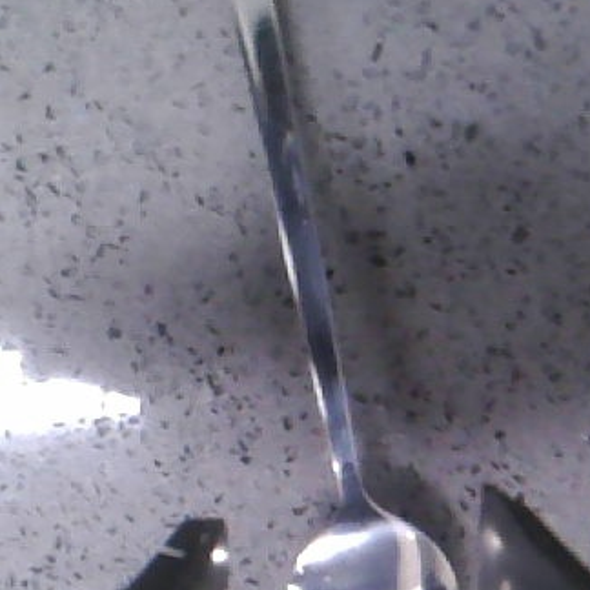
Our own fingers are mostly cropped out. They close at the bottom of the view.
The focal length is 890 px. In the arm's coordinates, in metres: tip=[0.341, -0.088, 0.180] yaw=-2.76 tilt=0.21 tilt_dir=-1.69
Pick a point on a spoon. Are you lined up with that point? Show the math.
Spoon: at (374, 585)
Spot straight below the gripper: (327, 433)
Offset right in the image ≈ 0.009 m
Offset up in the image ≈ -0.034 m
Image right, in the arm's axes = (cos(yaw), sin(yaw)) = (cos(-2.76), sin(-2.76)) = (-0.928, -0.372)
Image up, in the arm's axes = (-sin(yaw), cos(yaw)) = (0.372, -0.928)
Move = offset right * image right + offset up * image up = 0.009 * (-0.928, -0.372) + (-0.034) * (0.372, -0.928) = (-0.021, 0.028) m
Target = tip + move = (0.341, -0.088) + (-0.021, 0.028) = (0.320, -0.060) m
Distance to move = sqrt((-0.021)^2 + 0.028^2) = 0.035 m
Lined up (within 0.02 m)? 0.035 >= 0.02, so no
